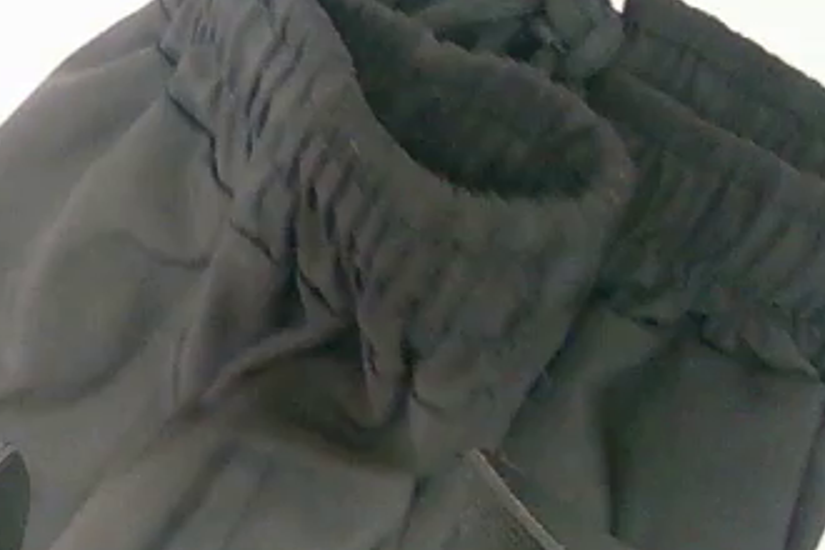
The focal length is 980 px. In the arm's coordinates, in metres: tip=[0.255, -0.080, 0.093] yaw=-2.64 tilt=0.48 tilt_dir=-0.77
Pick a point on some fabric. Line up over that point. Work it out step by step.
Fabric: pixel (298, 246)
Going straight down, the gripper lands at: (299, 315)
Error right in the image ≈ 0.001 m
Error up in the image ≈ 0.017 m
Image right, in the arm's axes = (cos(yaw), sin(yaw)) = (cos(-2.64), sin(-2.64)) = (-0.877, -0.481)
Image up, in the arm's axes = (-sin(yaw), cos(yaw)) = (0.481, -0.877)
Move = error right × image right + error up × image up = 0.001 × (-0.877, -0.481) + 0.017 × (0.481, -0.877) = (0.007, -0.015) m
Target = tip + move = (0.255, -0.080) + (0.007, -0.015) = (0.262, -0.095) m
Distance to move = √(0.007² + (-0.015)²) = 0.017 m
Lined up before moving (within 0.02 m)? 0.017 < 0.02, so yes
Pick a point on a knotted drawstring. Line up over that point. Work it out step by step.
Knotted drawstring: pixel (556, 21)
Going straight down, the gripper lands at: (299, 315)
Error right in the image ≈ 0.047 m
Error up in the image ≈ 0.060 m
Image right, in the arm's axes = (cos(yaw), sin(yaw)) = (cos(-2.64), sin(-2.64)) = (-0.877, -0.481)
Image up, in the arm's axes = (-sin(yaw), cos(yaw)) = (0.481, -0.877)
Move = error right × image right + error up × image up = 0.047 × (-0.877, -0.481) + 0.060 × (0.481, -0.877) = (-0.012, -0.075) m
Target = tip + move = (0.255, -0.080) + (-0.012, -0.075) = (0.243, -0.155) m
Distance to move = √((-0.012)² + (-0.075)²) = 0.076 m
Lined up before moving (within 0.02 m)? 0.076 ≥ 0.02, so no
